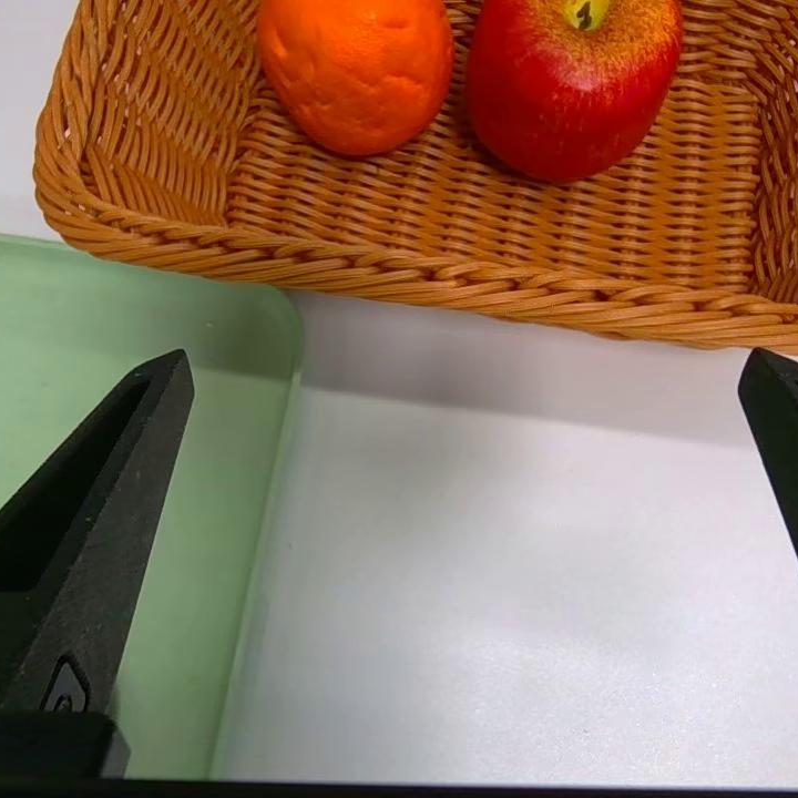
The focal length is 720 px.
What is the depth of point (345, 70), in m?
0.25
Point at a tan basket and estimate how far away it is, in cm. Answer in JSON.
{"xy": [777, 234], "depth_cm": 28.7}
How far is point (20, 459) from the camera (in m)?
0.29
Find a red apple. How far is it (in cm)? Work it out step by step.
Pixel: (570, 68)
Edges: (467, 91), (666, 91)
Span in the image = 666 - 467 = 199 px
Actual span ≈ 7.2 cm
Depth = focal length * actual span / span in the image = 720 * 7.2 / 199 = 26.1 cm
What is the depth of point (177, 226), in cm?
21.6
